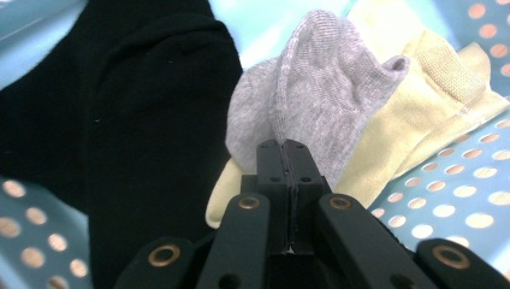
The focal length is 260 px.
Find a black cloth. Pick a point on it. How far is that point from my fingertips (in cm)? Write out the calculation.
Where the fingertips would meet: at (277, 162), depth ~ 11.4 cm
Black cloth: at (113, 111), depth ~ 12.6 cm
Forward = object depth - fingertip depth = 12.6 - 11.4 = 1.2 cm
Right of the fingertips ~ -7.8 cm
Down from the fingertips ~ -2.4 cm
Distance = sqrt(forward**2 + right**2 + down**2) = sqrt(1.2**2 + (-7.8)**2 + (-2.4)**2) = 8.2 cm
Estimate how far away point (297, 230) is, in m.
0.083
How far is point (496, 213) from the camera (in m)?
0.105
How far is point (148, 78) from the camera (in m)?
0.126
